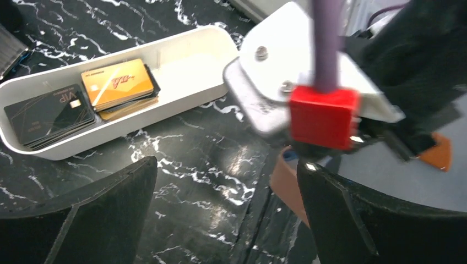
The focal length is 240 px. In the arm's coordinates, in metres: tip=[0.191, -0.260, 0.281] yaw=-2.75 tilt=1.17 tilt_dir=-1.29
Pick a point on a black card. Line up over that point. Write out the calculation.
Black card: pixel (54, 113)
Where the gripper would land: (225, 162)
Offset right in the image: about -0.181 m
Offset up in the image: about 0.085 m
Image right, in the arm's axes = (cos(yaw), sin(yaw)) = (cos(-2.75), sin(-2.75)) = (-0.924, -0.382)
Image up, in the arm's axes = (-sin(yaw), cos(yaw)) = (0.382, -0.924)
Move = offset right * image right + offset up * image up = -0.181 * (-0.924, -0.382) + 0.085 * (0.382, -0.924) = (0.200, -0.009) m
New position = tip + move = (0.191, -0.260) + (0.200, -0.009) = (0.391, -0.269) m
Length of the move = sqrt(0.200^2 + (-0.009)^2) = 0.200 m
Already lined up (within 0.02 m)? 0.200 >= 0.02, so no
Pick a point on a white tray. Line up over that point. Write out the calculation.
White tray: pixel (187, 58)
Where the gripper would land: (225, 162)
Offset right in the image: about -0.010 m
Offset up in the image: about 0.229 m
Image right, in the arm's axes = (cos(yaw), sin(yaw)) = (cos(-2.75), sin(-2.75)) = (-0.924, -0.382)
Image up, in the arm's axes = (-sin(yaw), cos(yaw)) = (0.382, -0.924)
Move = offset right * image right + offset up * image up = -0.010 * (-0.924, -0.382) + 0.229 * (0.382, -0.924) = (0.097, -0.208) m
New position = tip + move = (0.191, -0.260) + (0.097, -0.208) = (0.288, -0.468) m
Length of the move = sqrt(0.097^2 + (-0.208)^2) = 0.230 m
Already lined up (within 0.02 m)? 0.230 >= 0.02, so no
